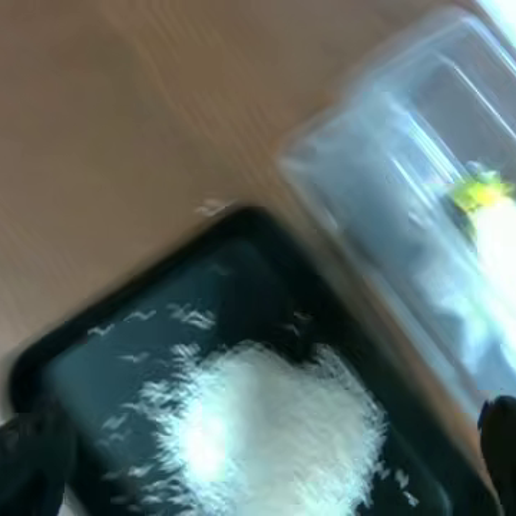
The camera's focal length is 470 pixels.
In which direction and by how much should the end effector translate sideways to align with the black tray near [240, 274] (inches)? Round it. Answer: left 1 inch
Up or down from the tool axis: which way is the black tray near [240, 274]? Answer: down
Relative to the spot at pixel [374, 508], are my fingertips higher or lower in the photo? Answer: higher
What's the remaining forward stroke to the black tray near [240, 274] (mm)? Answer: around 215 millimetres
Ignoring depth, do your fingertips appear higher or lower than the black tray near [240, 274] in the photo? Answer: lower
